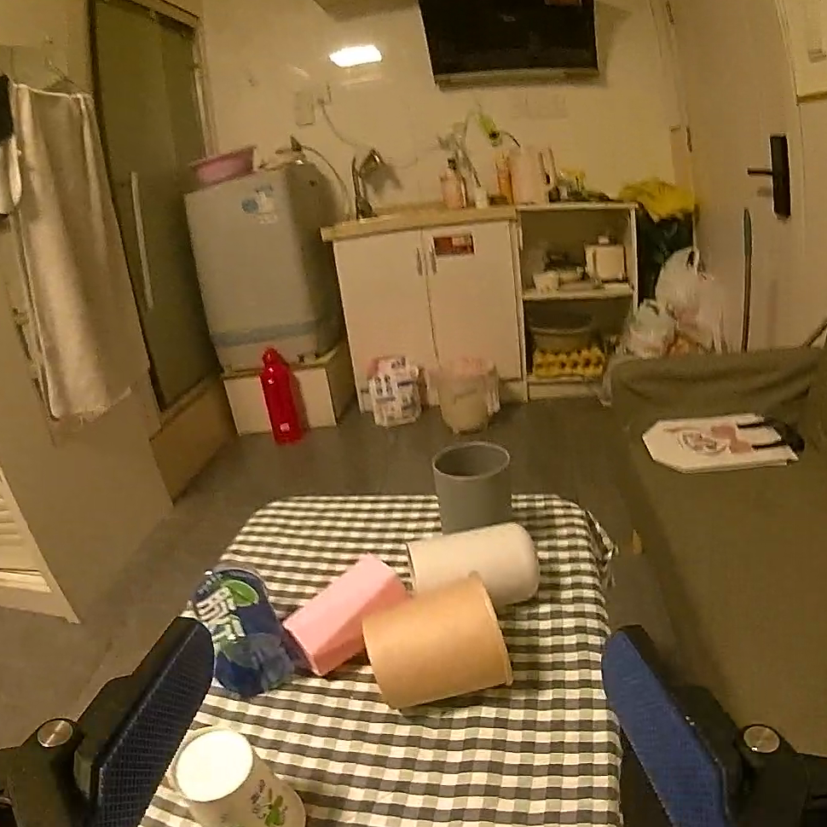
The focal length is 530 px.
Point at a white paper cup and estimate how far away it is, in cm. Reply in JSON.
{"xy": [251, 817], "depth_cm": 24.3}
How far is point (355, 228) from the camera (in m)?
1.846
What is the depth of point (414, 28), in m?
1.689
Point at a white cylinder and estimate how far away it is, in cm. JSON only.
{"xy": [502, 555], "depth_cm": 41.4}
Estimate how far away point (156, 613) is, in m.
1.235
